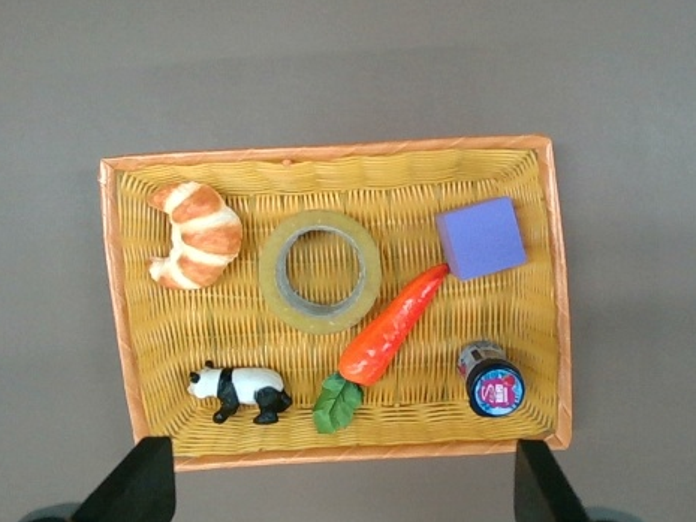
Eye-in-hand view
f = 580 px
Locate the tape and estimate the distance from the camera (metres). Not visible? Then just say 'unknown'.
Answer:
(322, 269), 0.573 metres
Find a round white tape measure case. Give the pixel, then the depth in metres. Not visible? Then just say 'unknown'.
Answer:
unknown
